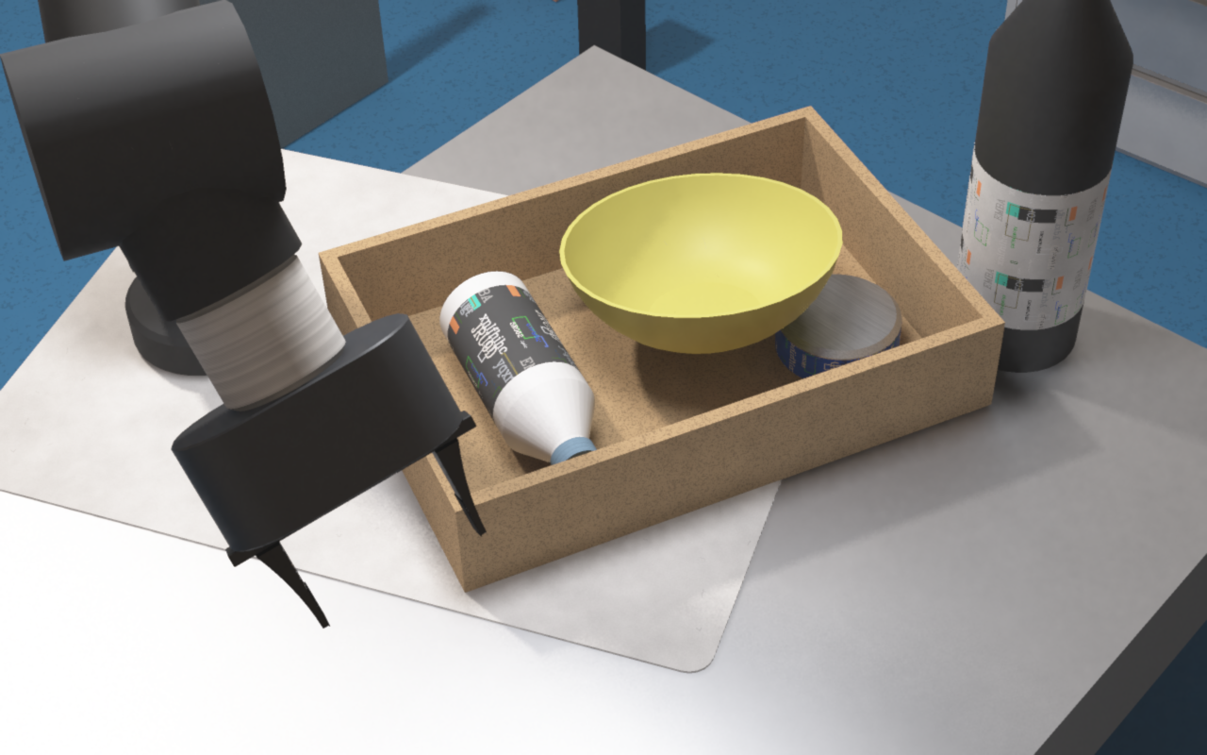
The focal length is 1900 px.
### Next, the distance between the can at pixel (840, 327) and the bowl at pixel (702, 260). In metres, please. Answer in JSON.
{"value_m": 0.12}

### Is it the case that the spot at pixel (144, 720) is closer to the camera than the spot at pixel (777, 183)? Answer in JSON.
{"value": true}

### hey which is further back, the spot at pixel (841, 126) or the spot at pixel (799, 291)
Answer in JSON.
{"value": "spot at pixel (841, 126)"}

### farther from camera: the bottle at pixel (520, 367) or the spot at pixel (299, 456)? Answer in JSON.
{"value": "bottle at pixel (520, 367)"}

